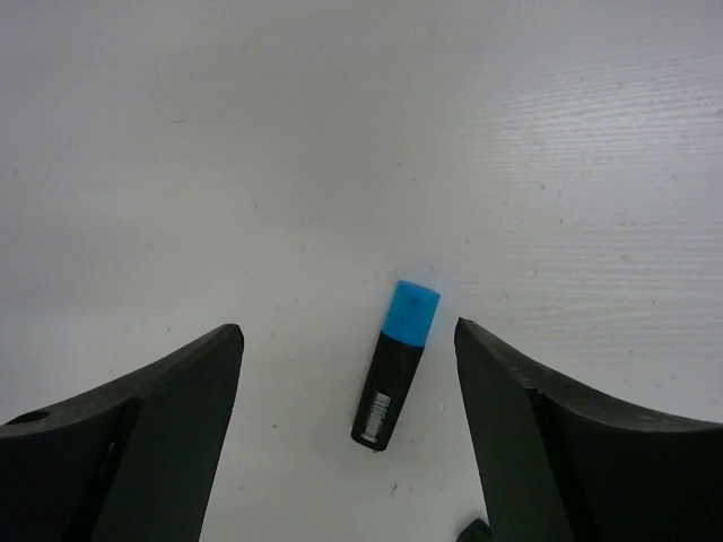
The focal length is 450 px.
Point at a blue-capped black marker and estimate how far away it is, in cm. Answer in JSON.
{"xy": [404, 330], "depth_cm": 25.7}
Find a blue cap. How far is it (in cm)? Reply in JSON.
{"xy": [412, 307], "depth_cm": 25.7}
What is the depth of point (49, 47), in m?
0.321
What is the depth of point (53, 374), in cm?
34.6
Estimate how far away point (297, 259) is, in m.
0.287
